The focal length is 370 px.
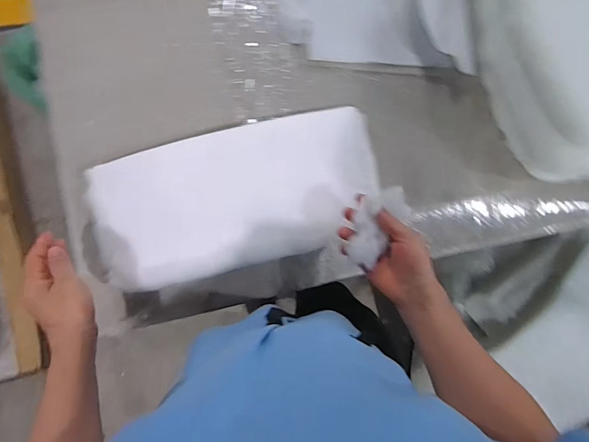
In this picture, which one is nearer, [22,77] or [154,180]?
[154,180]

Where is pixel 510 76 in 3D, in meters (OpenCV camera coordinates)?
(0.375, -0.251, 0.638)

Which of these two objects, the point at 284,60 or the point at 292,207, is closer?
the point at 292,207

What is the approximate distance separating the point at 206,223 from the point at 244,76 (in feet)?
0.96

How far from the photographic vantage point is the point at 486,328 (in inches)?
44.18

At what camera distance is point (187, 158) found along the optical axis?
54.1cm

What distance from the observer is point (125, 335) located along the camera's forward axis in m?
1.30

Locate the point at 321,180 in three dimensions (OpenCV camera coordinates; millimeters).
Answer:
(42, -63, 579)

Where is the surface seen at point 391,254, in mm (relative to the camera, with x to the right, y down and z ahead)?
(135, 47, 511)

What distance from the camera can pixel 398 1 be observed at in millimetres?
676

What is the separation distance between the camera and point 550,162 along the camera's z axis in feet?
2.06

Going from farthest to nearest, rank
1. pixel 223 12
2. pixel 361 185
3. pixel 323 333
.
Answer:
pixel 223 12
pixel 361 185
pixel 323 333

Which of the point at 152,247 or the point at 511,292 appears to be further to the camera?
the point at 511,292

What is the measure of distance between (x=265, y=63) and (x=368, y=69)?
0.20m

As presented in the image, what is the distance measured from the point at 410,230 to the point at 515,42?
1.344 ft

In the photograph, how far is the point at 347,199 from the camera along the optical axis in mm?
593

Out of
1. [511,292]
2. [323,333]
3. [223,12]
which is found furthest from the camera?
[511,292]

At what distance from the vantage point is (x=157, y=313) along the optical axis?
612 millimetres

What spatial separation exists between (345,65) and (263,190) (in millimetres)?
317

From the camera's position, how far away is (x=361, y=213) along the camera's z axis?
0.54 m

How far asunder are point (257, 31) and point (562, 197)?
65.2 centimetres

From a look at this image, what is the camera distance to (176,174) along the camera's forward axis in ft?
1.79

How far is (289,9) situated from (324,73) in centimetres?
14.0
